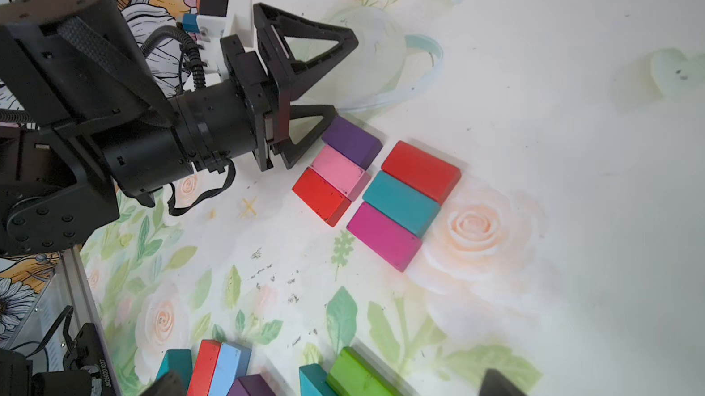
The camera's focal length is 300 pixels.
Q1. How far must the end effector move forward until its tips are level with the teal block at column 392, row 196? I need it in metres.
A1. 0.174 metres

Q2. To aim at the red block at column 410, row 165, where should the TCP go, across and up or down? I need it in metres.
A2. 0.067 metres to the right, 0.006 metres up

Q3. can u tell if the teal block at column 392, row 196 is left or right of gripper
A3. right

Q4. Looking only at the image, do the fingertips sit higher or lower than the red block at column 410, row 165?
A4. lower

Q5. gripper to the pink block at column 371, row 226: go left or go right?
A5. right

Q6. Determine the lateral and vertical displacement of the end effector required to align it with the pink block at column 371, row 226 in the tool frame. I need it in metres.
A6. 0.034 metres to the right, 0.039 metres down

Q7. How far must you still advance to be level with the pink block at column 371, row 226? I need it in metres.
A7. 0.165 metres

